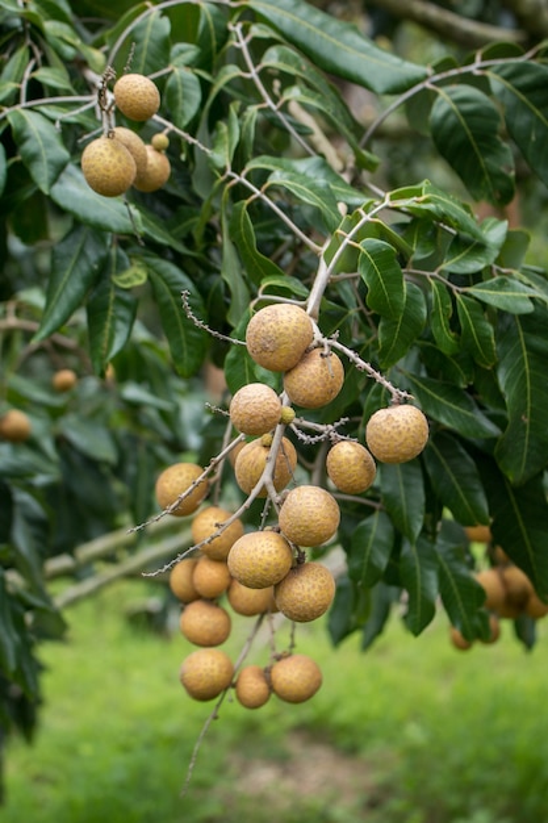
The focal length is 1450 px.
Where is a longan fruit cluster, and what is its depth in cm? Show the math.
Position in the image: (128, 146)
Opposite edges: (117, 196), (143, 75)
Size in the image = √((143 − 117)² + (196 − 75)²) = 124 px
True size ≈ 5.2 cm
Distance from the camera = focal length × true size ÷ size in the image = 1450 × 5.2 ÷ 124 = 60.8 cm
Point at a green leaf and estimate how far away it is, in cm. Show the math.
Position in the image: (175, 314)
Opposite edges: (160, 258), (195, 372)
Size in the image = √((195 − 160)² + (372 − 258)²) = 119 px
True size ≈ 5.5 cm
Distance from the camera = focal length × true size ÷ size in the image = 1450 × 5.5 ÷ 119 = 67.0 cm
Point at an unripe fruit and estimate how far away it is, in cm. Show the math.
Position in the image: (279, 335)
Opposite edges: (258, 362), (300, 308)
Size in the image = √((300 − 258)² + (362 − 308)²) = 68 px
True size ≈ 2.4 cm
Distance from the camera = focal length × true size ÷ size in the image = 1450 × 2.4 ÷ 68 = 51.2 cm
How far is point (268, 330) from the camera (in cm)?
51.1
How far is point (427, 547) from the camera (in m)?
0.68
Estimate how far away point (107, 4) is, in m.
0.77
